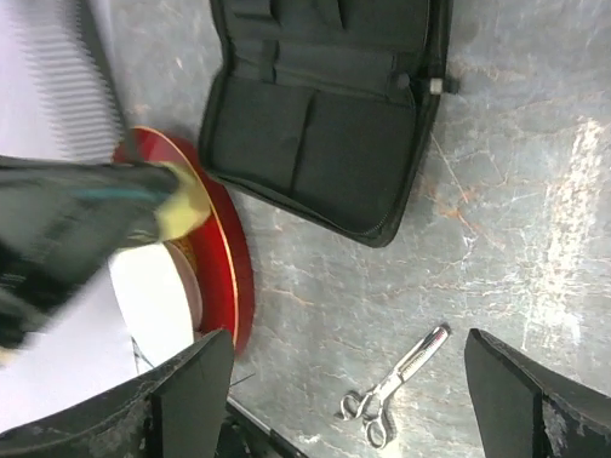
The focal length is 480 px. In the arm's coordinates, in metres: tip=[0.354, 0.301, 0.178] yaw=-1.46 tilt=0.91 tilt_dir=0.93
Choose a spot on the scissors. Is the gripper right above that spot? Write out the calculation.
Scissors: at (355, 404)
Going straight down, the gripper lands at: (553, 248)
Error right in the picture ≈ -0.157 m
Error up in the picture ≈ -0.168 m
Picture right, in the arm's axes = (cos(yaw), sin(yaw)) = (cos(-1.46), sin(-1.46)) = (0.111, -0.994)
Picture up, in the arm's axes = (-sin(yaw), cos(yaw)) = (0.994, 0.111)
Move = error right × picture right + error up × picture up = -0.157 × (0.111, -0.994) + (-0.168) × (0.994, 0.111) = (-0.184, 0.137) m
New position = tip + move = (0.354, 0.301) + (-0.184, 0.137) = (0.170, 0.438) m
Length of the move = √((-0.184)² + 0.137²) = 0.229 m
Lined up (within 0.02 m)? 0.229 ≥ 0.02, so no
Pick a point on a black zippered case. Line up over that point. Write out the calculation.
Black zippered case: at (329, 85)
Going straight down, the gripper lands at: (553, 248)
Error right in the picture ≈ -0.162 m
Error up in the picture ≈ 0.094 m
Picture right, in the arm's axes = (cos(yaw), sin(yaw)) = (cos(-1.46), sin(-1.46)) = (0.111, -0.994)
Picture up, in the arm's axes = (-sin(yaw), cos(yaw)) = (0.994, 0.111)
Move = error right × picture right + error up × picture up = -0.162 × (0.111, -0.994) + 0.094 × (0.994, 0.111) = (0.075, 0.171) m
New position = tip + move = (0.354, 0.301) + (0.075, 0.171) = (0.429, 0.472) m
Length of the move = √(0.075² + 0.171²) = 0.187 m
Lined up to begin with (within 0.02 m)? 0.187 ≥ 0.02, so no
